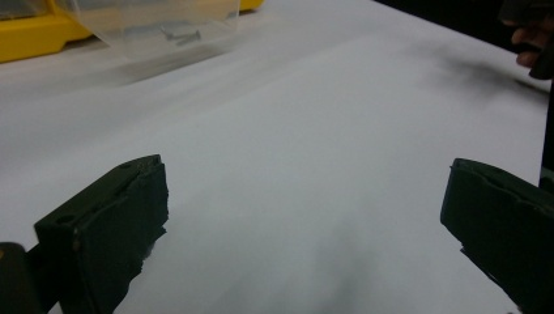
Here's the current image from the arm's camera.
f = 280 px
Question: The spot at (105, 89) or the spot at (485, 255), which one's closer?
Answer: spot at (485, 255)

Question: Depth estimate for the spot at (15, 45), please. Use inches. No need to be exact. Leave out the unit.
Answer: 9

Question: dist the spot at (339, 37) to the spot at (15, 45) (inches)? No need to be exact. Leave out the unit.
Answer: 14

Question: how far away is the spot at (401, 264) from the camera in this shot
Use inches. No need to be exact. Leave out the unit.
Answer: 6

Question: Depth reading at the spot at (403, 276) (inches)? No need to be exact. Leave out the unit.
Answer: 6

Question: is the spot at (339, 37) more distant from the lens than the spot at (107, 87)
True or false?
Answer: true

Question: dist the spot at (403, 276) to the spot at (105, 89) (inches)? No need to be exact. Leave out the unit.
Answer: 9

